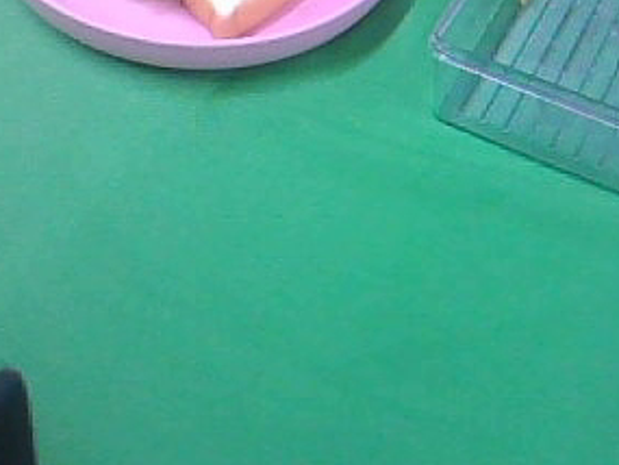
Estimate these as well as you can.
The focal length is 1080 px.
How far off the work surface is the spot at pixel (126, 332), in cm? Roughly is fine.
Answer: 0 cm
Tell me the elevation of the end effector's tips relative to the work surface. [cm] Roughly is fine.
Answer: 24 cm
